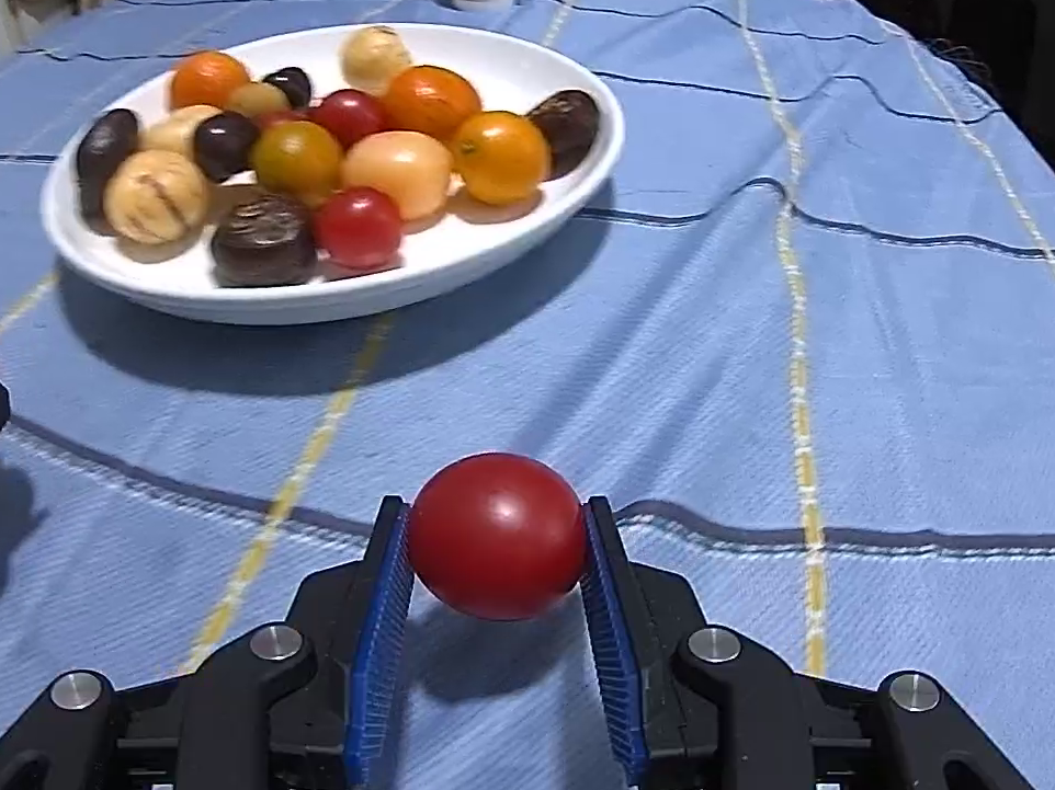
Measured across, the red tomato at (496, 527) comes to 3.0 cm.
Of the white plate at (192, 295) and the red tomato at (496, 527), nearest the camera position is the red tomato.
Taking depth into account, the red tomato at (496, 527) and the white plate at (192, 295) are 12.6 cm apart.
